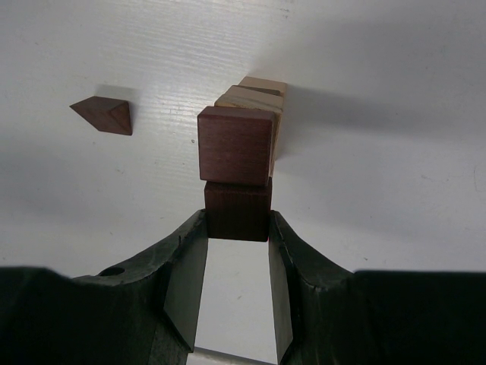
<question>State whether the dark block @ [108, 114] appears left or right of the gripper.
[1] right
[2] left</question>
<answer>2</answer>
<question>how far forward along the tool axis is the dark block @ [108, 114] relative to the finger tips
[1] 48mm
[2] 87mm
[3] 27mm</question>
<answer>2</answer>
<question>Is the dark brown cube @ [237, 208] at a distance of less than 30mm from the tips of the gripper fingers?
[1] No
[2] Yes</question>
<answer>2</answer>
